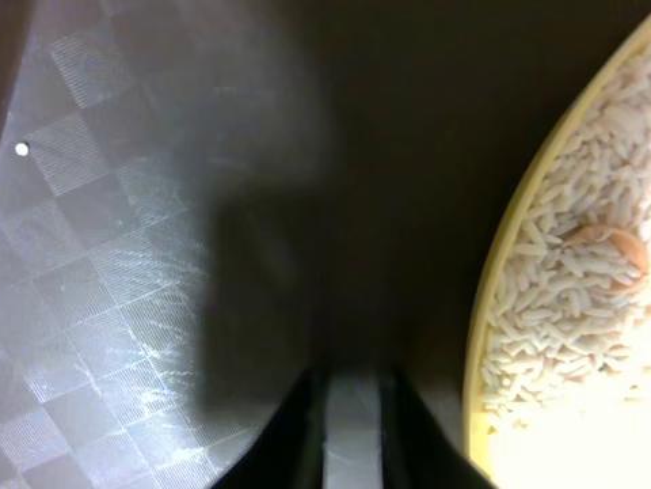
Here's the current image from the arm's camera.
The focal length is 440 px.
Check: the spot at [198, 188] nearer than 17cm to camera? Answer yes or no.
Yes

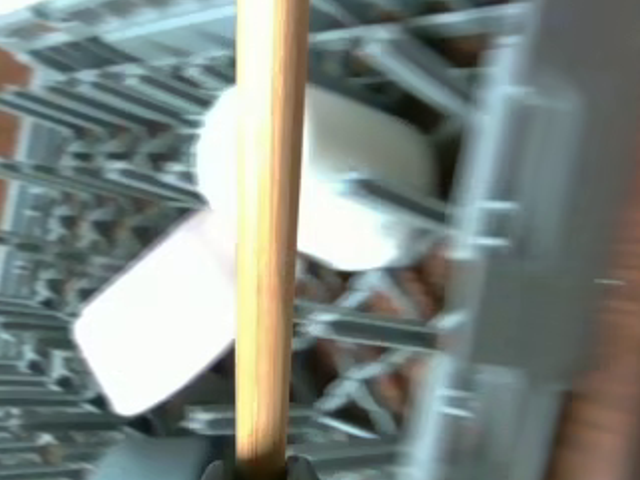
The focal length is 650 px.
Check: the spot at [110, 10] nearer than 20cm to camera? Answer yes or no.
No

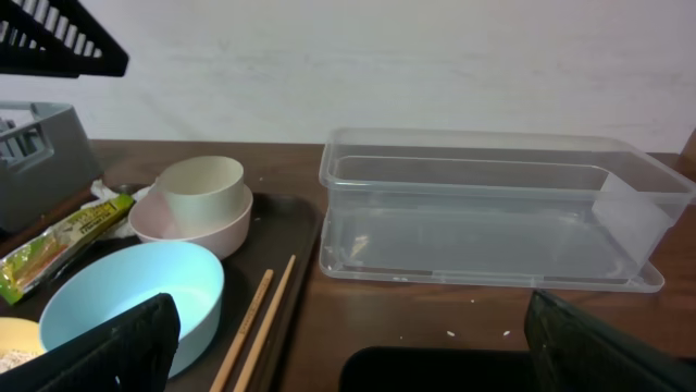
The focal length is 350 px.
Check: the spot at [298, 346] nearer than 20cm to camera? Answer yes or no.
No

